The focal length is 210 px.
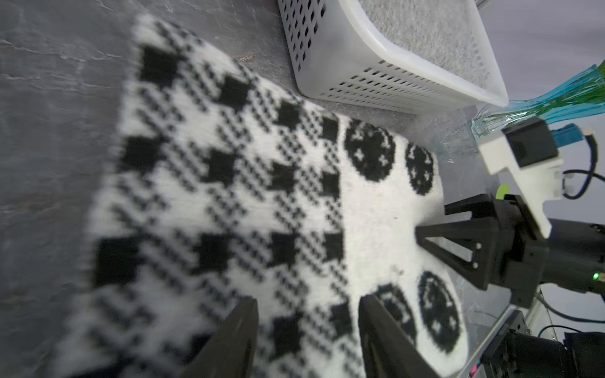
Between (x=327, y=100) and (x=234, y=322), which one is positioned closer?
(x=234, y=322)

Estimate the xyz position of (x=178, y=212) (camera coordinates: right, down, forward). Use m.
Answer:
(-0.076, 0.015, 0.129)

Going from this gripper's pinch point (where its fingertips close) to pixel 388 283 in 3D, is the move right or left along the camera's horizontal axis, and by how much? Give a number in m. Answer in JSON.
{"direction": "right", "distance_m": 0.080}

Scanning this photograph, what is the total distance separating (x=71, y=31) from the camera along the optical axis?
130 mm

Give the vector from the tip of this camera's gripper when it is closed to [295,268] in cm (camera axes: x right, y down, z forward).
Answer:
(-0.6, 0.9, 6.8)

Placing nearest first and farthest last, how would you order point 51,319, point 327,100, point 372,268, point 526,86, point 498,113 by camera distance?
point 51,319 < point 372,268 < point 327,100 < point 498,113 < point 526,86

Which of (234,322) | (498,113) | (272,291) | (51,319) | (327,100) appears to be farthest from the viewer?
(498,113)

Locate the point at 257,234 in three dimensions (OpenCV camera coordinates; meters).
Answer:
(-0.033, 0.033, 0.154)

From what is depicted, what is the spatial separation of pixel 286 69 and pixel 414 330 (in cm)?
27.9

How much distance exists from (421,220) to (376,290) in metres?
0.10

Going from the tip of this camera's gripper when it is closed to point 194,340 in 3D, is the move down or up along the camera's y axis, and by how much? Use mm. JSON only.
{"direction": "down", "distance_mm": 32}

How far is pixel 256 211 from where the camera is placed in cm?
15.4

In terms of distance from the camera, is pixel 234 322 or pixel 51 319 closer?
pixel 234 322

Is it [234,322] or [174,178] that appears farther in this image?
[174,178]

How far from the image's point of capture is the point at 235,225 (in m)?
0.15

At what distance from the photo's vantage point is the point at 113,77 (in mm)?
135

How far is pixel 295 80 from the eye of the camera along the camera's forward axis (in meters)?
0.22

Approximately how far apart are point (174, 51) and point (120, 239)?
4.80 inches

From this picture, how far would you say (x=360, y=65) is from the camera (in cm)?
15.9

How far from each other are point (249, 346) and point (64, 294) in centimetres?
9.8

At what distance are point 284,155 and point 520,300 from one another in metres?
0.25

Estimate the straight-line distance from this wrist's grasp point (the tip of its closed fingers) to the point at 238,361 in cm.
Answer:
3.2

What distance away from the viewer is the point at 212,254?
0.14 meters

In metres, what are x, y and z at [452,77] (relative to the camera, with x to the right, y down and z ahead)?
(0.129, -0.088, 0.183)

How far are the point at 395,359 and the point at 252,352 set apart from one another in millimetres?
56

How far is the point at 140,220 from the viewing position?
12.1 cm

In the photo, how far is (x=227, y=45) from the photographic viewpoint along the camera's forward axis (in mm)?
185
